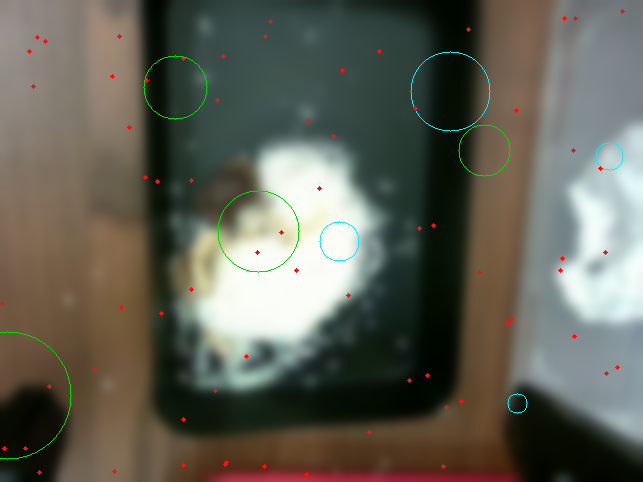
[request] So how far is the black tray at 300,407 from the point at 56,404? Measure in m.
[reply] 0.241
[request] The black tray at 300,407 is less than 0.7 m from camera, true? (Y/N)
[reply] Y
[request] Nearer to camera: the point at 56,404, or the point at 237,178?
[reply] point at 56,404
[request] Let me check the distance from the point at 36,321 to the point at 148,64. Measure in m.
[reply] 0.171
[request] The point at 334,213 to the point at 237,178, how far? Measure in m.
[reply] 0.067
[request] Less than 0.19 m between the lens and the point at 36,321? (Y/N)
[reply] N
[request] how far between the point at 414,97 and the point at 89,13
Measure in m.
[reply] 0.204
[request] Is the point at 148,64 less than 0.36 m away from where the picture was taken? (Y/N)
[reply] Y
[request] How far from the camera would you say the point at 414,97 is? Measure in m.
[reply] 0.309
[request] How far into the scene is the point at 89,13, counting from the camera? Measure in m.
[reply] 0.257
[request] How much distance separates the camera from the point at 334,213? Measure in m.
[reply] 0.303
